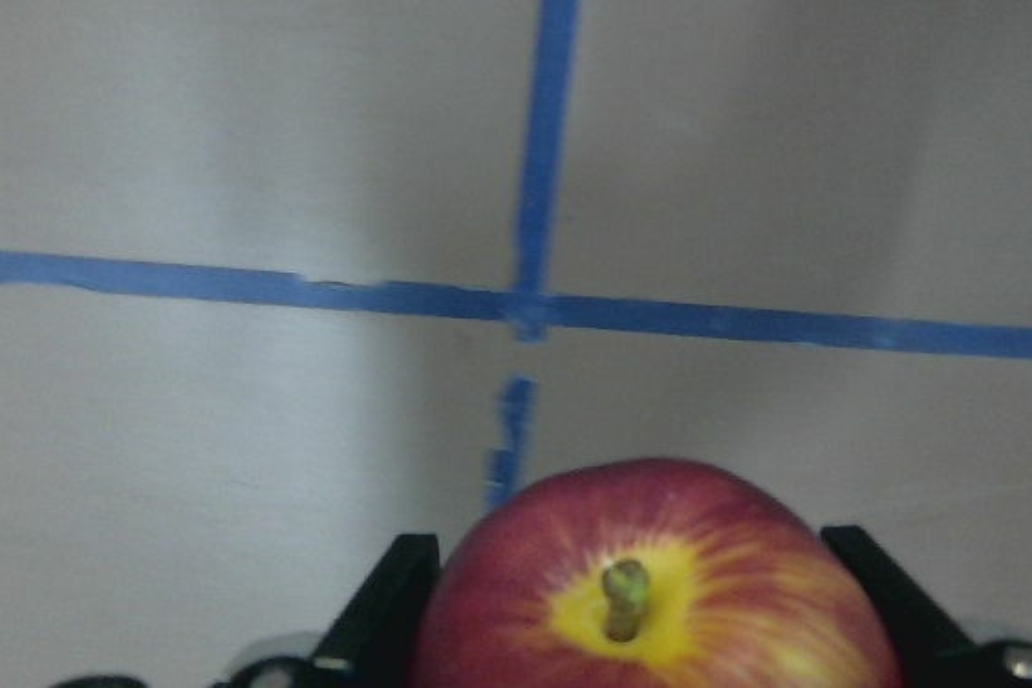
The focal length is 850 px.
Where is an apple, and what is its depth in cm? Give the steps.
Location: (635, 573)
Endpoints: (443, 572), (846, 572)
Size in the image = 846 - 443 = 403 px
True size ≈ 5.8 cm
Depth = focal length × true size / size in the image = 850 × 5.8 / 403 = 12.2 cm
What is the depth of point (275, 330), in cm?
23.9
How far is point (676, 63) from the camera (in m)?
0.219
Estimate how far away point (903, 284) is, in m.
0.240
